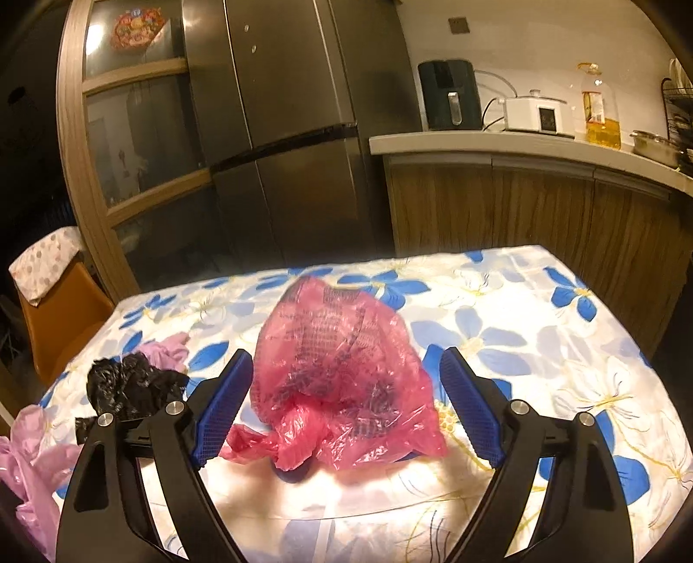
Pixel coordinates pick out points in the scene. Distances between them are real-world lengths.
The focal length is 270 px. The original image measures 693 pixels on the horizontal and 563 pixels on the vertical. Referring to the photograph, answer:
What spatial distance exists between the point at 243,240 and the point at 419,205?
74.6 cm

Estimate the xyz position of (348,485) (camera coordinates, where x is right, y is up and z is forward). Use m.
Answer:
(0.002, -0.109, 0.115)

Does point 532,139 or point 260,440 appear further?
point 532,139

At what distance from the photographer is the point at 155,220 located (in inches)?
35.26

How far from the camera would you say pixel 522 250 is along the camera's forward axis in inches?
12.84

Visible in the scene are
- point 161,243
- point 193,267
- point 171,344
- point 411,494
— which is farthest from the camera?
point 193,267

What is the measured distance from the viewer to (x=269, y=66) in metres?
0.576

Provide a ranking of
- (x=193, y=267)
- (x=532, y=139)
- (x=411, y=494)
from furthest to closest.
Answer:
(x=193, y=267), (x=532, y=139), (x=411, y=494)

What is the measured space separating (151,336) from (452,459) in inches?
13.55

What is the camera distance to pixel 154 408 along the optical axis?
0.121 metres

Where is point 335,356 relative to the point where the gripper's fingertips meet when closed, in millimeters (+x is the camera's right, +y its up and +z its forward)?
(-5, 4, -11)

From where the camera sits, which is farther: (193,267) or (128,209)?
(193,267)

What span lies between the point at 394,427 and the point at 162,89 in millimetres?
1421

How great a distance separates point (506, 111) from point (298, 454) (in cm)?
104.8

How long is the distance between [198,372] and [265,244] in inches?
33.87

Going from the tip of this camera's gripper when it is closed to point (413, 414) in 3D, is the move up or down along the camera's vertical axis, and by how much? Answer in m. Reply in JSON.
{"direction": "down", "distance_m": 0.024}

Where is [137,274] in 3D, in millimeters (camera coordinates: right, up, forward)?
(-853, 38, 857)

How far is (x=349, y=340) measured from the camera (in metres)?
0.119

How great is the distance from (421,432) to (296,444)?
0.059m

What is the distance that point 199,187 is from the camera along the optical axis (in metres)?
1.026

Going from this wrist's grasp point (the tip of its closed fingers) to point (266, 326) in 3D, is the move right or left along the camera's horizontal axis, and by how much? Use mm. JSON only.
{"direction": "left", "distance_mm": 43}

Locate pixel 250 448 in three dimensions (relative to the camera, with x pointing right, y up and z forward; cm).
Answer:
(-4.6, -8.0, 10.6)

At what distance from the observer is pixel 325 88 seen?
55.6 centimetres

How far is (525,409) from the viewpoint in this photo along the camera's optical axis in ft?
0.206

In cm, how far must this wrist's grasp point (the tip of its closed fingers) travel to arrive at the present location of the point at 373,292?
15.6

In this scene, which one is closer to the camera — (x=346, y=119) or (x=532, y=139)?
(x=532, y=139)

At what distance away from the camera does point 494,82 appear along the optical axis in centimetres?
76.1
